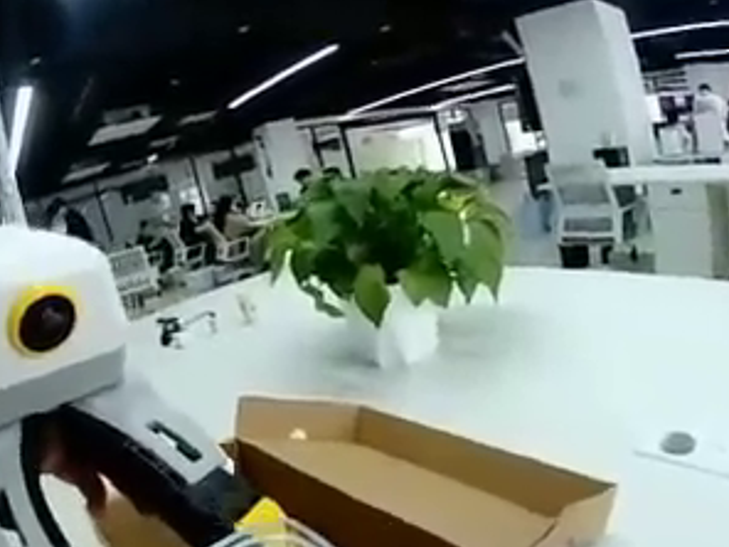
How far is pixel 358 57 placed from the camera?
574.9cm

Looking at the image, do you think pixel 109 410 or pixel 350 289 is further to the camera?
pixel 350 289

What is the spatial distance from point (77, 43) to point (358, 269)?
3.836 metres

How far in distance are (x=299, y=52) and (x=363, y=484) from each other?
5409 millimetres

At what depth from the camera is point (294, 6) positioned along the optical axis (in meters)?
4.037

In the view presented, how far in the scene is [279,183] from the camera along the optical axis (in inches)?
242.04

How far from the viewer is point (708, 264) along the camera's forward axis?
2.567m

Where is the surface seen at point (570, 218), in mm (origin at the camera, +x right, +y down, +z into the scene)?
(1369, -400, 3260)

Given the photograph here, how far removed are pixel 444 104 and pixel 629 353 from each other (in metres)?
5.782

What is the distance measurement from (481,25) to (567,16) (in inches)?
40.59

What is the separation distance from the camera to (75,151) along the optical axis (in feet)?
18.482

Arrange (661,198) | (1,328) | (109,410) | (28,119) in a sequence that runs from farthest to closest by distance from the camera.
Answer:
(28,119) → (661,198) → (109,410) → (1,328)

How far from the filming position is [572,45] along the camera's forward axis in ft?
16.171

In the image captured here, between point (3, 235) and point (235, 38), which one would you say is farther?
point (235, 38)

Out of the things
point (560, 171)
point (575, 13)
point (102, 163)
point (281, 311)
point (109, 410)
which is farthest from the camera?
point (102, 163)

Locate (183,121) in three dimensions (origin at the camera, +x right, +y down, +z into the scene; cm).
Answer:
(-212.8, -191.8, 591.4)

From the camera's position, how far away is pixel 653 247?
9.339ft

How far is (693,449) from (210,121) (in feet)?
21.017

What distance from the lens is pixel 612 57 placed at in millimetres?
4724

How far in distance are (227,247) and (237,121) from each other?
1.593m

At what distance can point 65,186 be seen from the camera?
5627 millimetres

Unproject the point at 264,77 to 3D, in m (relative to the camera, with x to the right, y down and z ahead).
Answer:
(-1.058, -2.282, 5.615)

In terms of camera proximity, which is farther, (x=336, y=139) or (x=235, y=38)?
(x=336, y=139)
